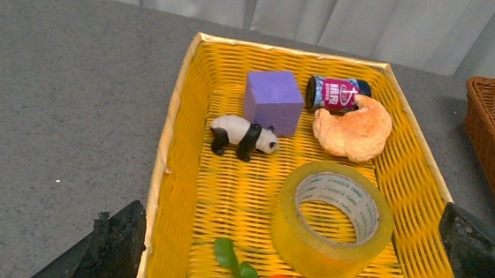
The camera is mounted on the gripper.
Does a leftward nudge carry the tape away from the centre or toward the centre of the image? Toward the centre.
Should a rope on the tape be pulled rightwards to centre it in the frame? No.
